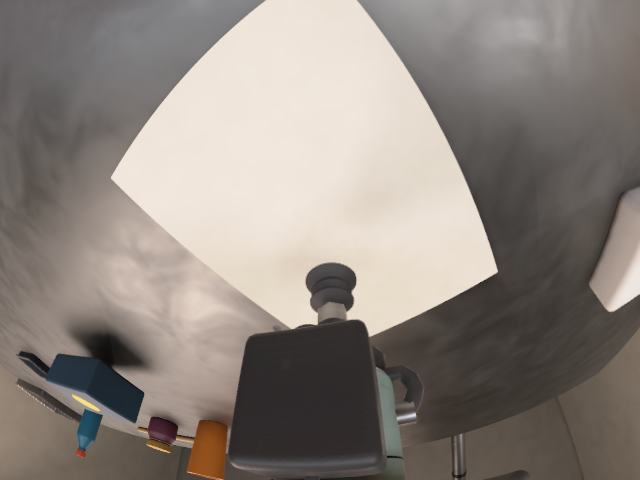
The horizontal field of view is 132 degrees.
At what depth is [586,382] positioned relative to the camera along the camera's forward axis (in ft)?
7.10

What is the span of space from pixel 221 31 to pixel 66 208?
0.17m

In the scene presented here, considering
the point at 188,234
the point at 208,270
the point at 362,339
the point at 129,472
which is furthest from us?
the point at 129,472

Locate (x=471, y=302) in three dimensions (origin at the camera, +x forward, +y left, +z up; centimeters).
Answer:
(20.2, -12.5, -5.2)

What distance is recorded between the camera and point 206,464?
1.102 feet

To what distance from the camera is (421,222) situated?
152 millimetres

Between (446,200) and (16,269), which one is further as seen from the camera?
(16,269)

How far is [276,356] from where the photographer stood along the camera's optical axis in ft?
0.20

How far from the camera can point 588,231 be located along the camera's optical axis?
15.9 centimetres

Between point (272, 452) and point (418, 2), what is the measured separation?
16.1cm

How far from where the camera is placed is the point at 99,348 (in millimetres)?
269

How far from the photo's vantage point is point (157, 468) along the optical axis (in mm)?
3032

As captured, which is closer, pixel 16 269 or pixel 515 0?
pixel 515 0

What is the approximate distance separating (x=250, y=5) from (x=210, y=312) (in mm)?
207

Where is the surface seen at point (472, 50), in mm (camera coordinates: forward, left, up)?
(97, -73, 90)

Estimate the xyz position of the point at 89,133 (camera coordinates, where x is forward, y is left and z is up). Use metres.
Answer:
(0.115, 0.136, 0.063)

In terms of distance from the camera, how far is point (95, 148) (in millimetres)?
121

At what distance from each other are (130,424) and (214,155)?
93.5 centimetres

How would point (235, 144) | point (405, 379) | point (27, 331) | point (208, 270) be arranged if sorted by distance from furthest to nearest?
point (27, 331) → point (208, 270) → point (235, 144) → point (405, 379)

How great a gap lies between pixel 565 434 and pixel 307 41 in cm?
537.5

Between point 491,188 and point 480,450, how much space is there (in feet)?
15.42

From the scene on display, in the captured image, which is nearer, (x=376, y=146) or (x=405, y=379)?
(x=405, y=379)

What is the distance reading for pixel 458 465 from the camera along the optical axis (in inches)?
26.17
